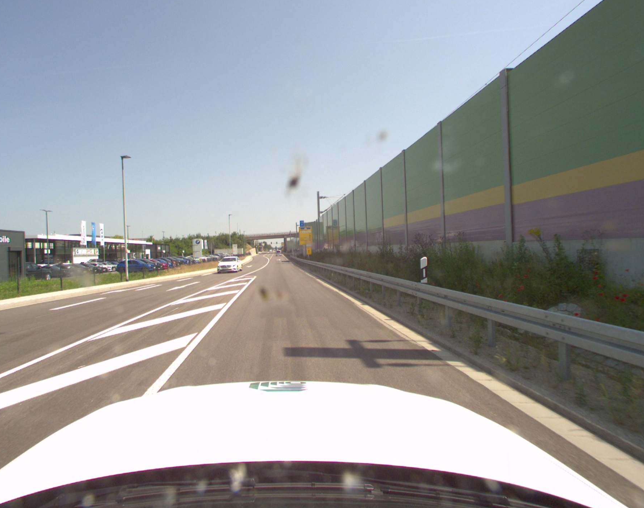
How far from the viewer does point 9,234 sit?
21.8 m

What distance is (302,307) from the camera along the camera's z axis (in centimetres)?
958

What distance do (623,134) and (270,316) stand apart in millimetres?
7594

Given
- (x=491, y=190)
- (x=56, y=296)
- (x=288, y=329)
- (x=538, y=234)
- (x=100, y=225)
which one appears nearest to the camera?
(x=288, y=329)

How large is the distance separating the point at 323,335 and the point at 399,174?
45.0 ft

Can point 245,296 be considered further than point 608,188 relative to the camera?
Yes

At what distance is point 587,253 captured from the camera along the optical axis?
25.9 feet

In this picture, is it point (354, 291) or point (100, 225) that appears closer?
point (354, 291)

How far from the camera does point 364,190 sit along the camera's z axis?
82.9 ft

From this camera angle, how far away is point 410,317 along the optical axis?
317 inches

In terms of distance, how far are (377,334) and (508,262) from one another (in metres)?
4.10

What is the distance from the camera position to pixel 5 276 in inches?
841

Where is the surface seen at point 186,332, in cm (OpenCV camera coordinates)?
(-258, 147, 630)

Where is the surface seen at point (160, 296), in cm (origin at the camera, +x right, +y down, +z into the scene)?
(-626, 164, 1273)

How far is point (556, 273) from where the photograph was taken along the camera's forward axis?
8.39 m

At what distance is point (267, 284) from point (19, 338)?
37.0 ft

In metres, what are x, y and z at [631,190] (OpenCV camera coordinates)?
(5.42, -1.12, 7.10)

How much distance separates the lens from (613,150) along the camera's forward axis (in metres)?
7.38

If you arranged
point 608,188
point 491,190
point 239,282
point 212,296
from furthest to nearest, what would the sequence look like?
1. point 239,282
2. point 212,296
3. point 491,190
4. point 608,188

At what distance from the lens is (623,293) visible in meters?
6.35

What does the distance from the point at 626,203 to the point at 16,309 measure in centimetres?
1685

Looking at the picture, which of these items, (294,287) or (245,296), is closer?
(245,296)

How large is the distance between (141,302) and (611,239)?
12207mm
